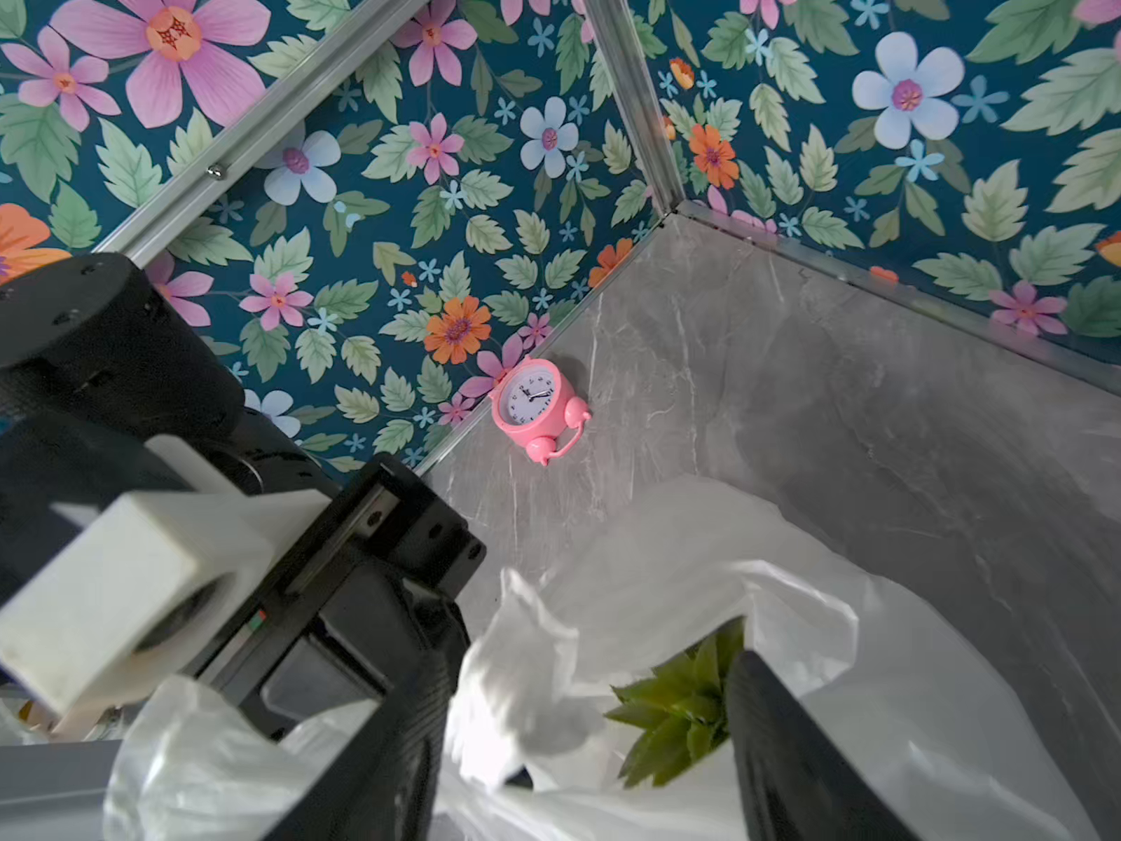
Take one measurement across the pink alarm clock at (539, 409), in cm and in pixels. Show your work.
Real size ~ 9.6 cm
Opposite edges: (511, 438), (567, 382)
Apparent size = sqrt((567 - 511)**2 + (438 - 382)**2) = 79 px
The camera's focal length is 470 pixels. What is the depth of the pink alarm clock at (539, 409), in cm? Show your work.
Depth = focal length * real size / apparent size = 470 * 9.6 / 79 = 57.1 cm
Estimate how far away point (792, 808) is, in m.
0.072
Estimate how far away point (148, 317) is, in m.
0.157
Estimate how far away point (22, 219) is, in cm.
40.8
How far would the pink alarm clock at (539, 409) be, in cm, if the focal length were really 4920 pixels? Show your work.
Depth = focal length * real size / apparent size = 4920 * 9.6 / 79 = 597.9 cm
